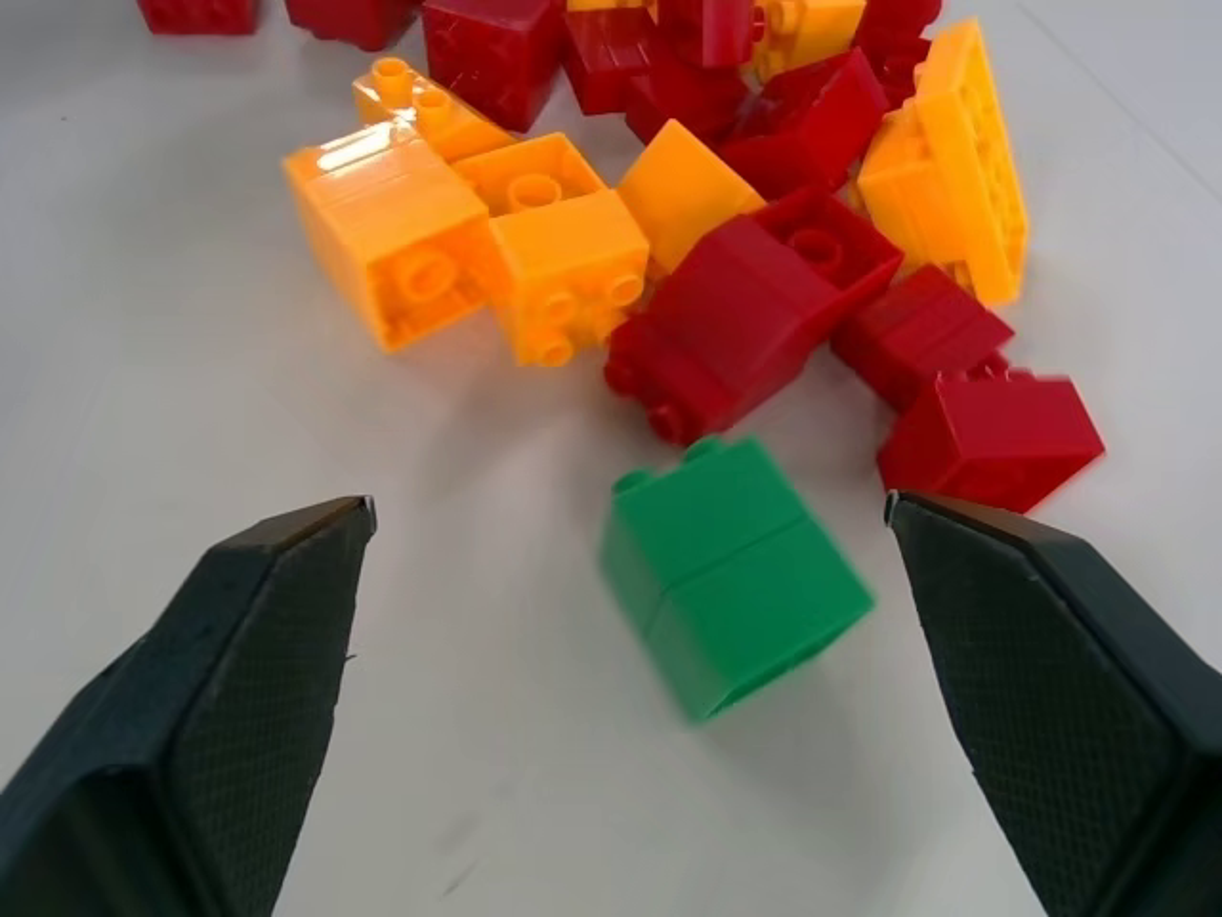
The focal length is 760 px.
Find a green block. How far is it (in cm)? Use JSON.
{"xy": [676, 524], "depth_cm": 13.1}
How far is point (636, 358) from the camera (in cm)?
16.5
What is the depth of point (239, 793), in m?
0.063
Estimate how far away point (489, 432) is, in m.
0.168
